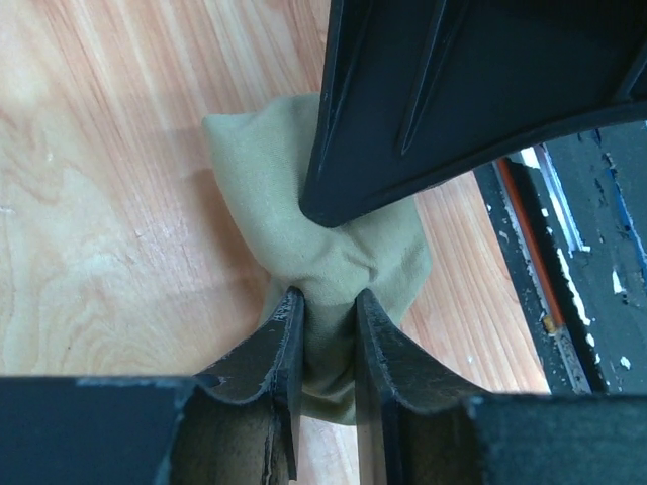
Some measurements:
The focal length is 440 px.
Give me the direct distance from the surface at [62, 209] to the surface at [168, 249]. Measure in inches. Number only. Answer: 1.3
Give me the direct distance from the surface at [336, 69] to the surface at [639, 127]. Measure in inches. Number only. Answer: 10.2
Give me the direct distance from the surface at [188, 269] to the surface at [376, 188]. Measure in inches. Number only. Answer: 2.9
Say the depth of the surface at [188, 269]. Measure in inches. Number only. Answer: 6.0
